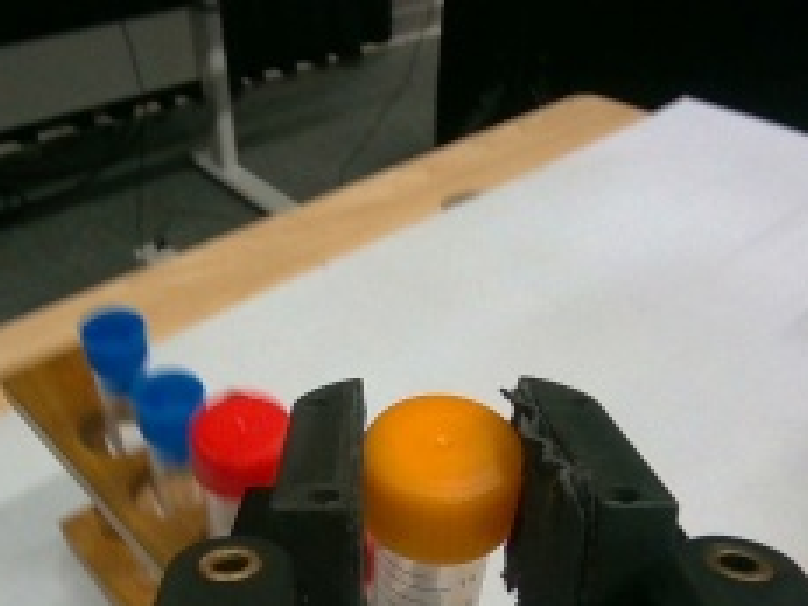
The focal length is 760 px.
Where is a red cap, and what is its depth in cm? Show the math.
Pixel: (239, 429)
Endpoints: (224, 496), (247, 393)
Apparent span = sqrt((247 - 224)^2 + (496 - 393)^2) = 106 px
Physical span ≈ 2.2 cm
Depth = focal length * physical span / apparent span = 760 * 2.2 / 106 = 15.8 cm
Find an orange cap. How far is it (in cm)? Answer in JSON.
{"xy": [442, 446], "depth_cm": 9.6}
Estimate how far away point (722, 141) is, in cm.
57.6
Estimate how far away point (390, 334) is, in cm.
39.2
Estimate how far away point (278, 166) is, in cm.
191.6
